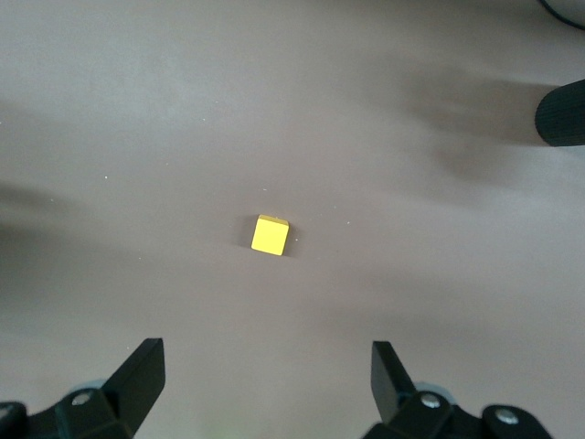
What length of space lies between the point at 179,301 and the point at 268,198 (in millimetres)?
242

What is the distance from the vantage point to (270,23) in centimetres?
55.5

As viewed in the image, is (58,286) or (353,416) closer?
(58,286)

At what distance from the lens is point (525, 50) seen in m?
0.561

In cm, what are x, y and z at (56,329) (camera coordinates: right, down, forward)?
(-43.2, 19.7, 63.4)

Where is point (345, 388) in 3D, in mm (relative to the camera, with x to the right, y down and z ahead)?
(95, 310, 652)

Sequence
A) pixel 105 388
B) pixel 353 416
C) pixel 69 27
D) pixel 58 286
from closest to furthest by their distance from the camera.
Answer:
pixel 105 388
pixel 69 27
pixel 58 286
pixel 353 416

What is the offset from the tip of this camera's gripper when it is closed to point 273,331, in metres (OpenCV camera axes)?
(-0.027, 0.139, 0.471)

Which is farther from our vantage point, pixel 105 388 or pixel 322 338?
pixel 322 338

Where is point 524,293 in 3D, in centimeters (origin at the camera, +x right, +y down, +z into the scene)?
(40.8, 12.8, 62.4)

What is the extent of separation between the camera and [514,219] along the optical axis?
603 millimetres

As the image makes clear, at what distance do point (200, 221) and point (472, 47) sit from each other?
20.72 inches

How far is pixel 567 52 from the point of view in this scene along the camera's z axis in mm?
562

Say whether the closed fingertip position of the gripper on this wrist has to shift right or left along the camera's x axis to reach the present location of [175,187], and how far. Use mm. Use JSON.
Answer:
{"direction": "left", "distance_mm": 189}

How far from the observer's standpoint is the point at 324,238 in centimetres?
60.8

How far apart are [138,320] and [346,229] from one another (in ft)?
1.331

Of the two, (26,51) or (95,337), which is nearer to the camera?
(26,51)

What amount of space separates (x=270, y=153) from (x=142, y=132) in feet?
0.701

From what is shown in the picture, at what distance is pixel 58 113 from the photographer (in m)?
0.576

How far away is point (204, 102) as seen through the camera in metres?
0.573

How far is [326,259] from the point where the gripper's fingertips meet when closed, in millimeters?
455

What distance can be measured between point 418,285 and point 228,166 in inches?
15.27

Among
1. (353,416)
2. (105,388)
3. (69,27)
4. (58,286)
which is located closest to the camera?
(105,388)

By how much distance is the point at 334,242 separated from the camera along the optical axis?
610mm

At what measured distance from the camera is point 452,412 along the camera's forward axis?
10.1cm

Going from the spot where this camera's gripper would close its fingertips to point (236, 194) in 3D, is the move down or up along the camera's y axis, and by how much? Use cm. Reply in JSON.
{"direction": "up", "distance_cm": 10.4}

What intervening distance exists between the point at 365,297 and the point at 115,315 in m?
0.447
